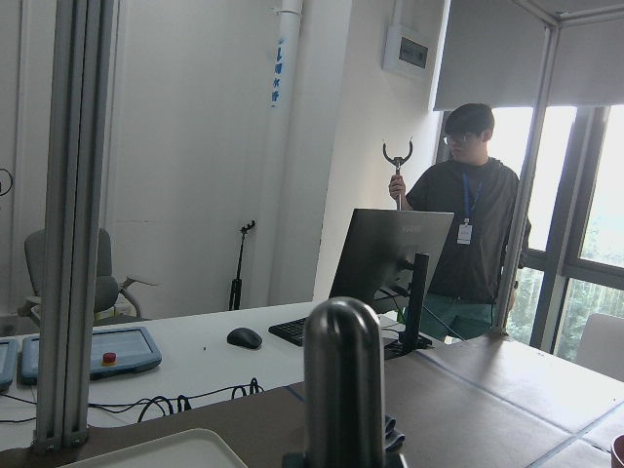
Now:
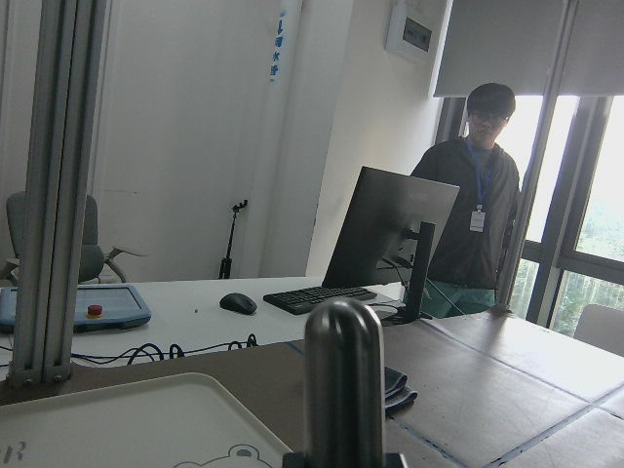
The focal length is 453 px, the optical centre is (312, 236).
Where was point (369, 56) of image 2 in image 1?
[365, 77]
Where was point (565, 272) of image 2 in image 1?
[571, 280]
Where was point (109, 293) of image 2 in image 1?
[123, 337]
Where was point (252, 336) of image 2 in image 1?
[254, 380]
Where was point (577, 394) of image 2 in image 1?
[562, 425]
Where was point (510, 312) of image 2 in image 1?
[507, 335]
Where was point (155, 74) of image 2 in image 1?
[160, 107]
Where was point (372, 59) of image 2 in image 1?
[369, 81]
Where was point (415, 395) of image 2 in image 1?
[403, 438]
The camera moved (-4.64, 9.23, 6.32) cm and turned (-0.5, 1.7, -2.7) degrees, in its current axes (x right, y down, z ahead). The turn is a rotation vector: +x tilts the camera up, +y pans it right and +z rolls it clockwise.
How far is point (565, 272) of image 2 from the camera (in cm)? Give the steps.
Match in image 1: (571, 280)
Lens distortion: small
With the camera's turn undone = (571, 280) rotated by (0.5, -1.7, 2.7) degrees = (551, 287)
Shift in y = 287 - 272 = 15 px
Pixels from centre = 287 - 236 = 51 px
Depth = (focal length * move down - pixels from centre * move ahead) / shift = (453 * 9.23 - 51 * 6.32) / 15 = (4181.19 - 322.32) / 15 = 3858.87 / 15 = 257.3 cm
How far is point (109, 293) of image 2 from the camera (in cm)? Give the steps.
Match in image 1: (123, 337)
Lens distortion: small
With the camera's turn undone = (123, 337) rotated by (0.5, -1.7, 2.7) degrees = (103, 325)
Shift in y = 325 - 293 = 32 px
Pixels from centre = 325 - 236 = 89 px
Depth = (focal length * move down - pixels from centre * move ahead) / shift = (453 * 9.23 - 89 * 6.32) / 32 = (4181.19 - 562.48) / 32 = 3618.71 / 32 = 113.1 cm
